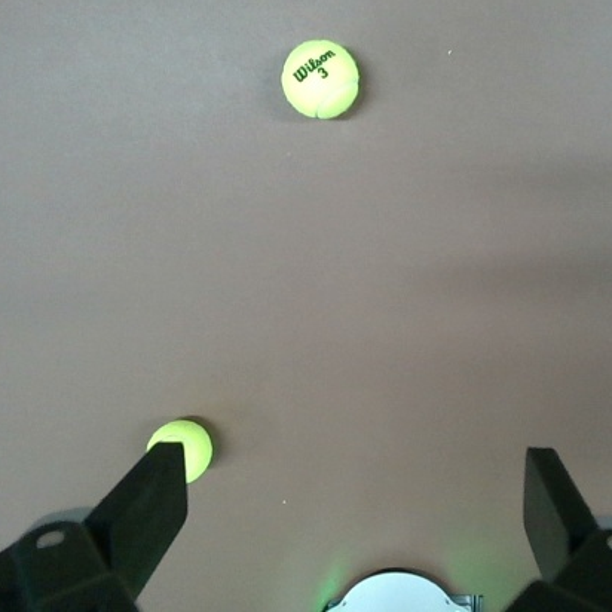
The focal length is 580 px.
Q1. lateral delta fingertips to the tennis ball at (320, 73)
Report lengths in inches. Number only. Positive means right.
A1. -2.1

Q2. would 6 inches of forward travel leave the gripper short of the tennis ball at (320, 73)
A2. Yes.

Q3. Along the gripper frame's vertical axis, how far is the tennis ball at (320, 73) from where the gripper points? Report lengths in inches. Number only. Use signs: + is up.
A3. 7.6

